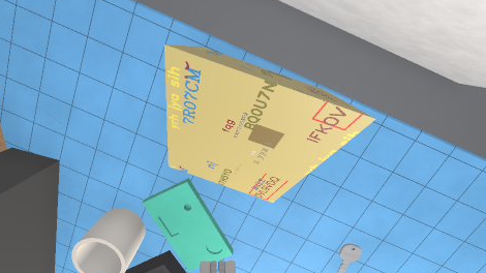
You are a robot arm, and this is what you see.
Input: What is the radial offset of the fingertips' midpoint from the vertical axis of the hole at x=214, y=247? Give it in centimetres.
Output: 15.1
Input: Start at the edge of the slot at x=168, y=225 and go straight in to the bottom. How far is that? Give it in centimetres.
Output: 0.4
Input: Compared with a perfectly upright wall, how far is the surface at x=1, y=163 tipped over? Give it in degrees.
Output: 0
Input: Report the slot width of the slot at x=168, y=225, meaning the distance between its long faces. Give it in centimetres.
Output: 1.2
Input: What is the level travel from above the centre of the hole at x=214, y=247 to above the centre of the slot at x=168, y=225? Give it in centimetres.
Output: 6.4
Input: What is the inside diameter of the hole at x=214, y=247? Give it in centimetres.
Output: 2.1
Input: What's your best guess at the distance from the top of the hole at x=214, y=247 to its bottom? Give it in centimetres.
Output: 0.3
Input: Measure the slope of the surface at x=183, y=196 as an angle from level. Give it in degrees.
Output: 0
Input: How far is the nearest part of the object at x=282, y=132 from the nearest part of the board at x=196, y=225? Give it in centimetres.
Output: 0.5
